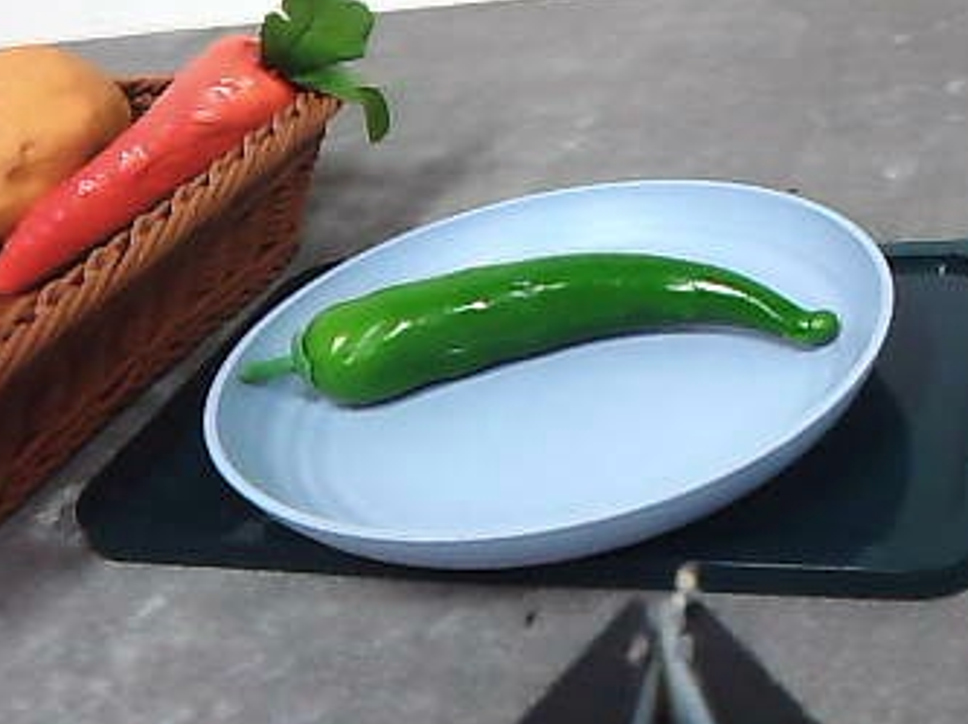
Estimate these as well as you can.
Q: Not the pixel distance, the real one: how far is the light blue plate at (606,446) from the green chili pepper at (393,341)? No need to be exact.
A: 0.07 metres.
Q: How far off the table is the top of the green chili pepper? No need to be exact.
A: 0.03 metres.
